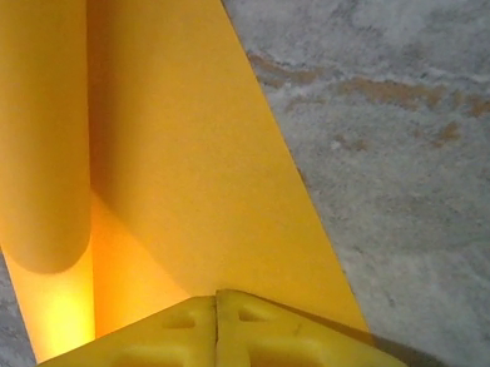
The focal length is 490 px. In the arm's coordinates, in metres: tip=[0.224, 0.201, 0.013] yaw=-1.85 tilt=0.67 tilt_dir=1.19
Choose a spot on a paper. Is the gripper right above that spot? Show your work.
Paper: at (173, 145)
Where the gripper would land: (224, 312)
Offset right in the image ≈ -0.007 m
Offset up in the image ≈ 0.034 m
Image right, in the arm's axes = (cos(yaw), sin(yaw)) = (cos(-1.85), sin(-1.85)) = (-0.276, -0.961)
Image up, in the arm's axes = (-sin(yaw), cos(yaw)) = (0.961, -0.276)
Move = offset right × image right + offset up × image up = -0.007 × (-0.276, -0.961) + 0.034 × (0.961, -0.276) = (0.035, -0.003) m
Target = tip + move = (0.224, 0.201) + (0.035, -0.003) = (0.259, 0.198) m
Length of the move = √(0.035² + (-0.003)²) = 0.035 m
Lined up (within 0.02 m)? 0.035 ≥ 0.02, so no
